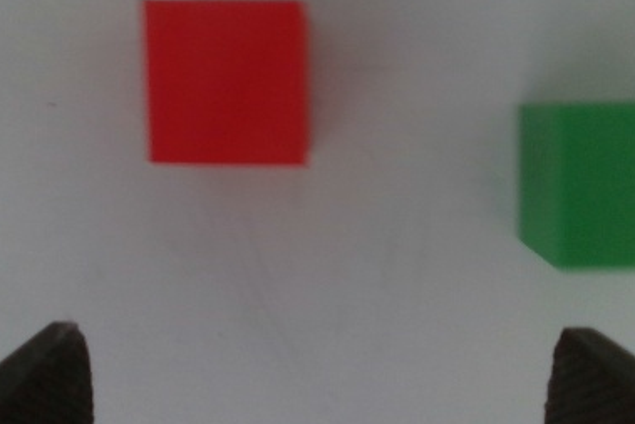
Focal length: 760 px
<question>Set the gripper width for the red cube at (227, 81): how wide is it? Tell me briefly.</question>
<answer>The width of the red cube at (227, 81) is 49 millimetres.</answer>
<question>Distance of the green cube at (622, 181) from the lens? Use a full sentence.</question>
<answer>From the viewpoint of this photo, the green cube at (622, 181) is 227 millimetres away.</answer>
<question>what is distance between the green cube at (622, 181) and the red cube at (227, 81)
Use a full sentence.</question>
<answer>The actual distance between the green cube at (622, 181) and the red cube at (227, 81) is close to 122 millimetres.</answer>
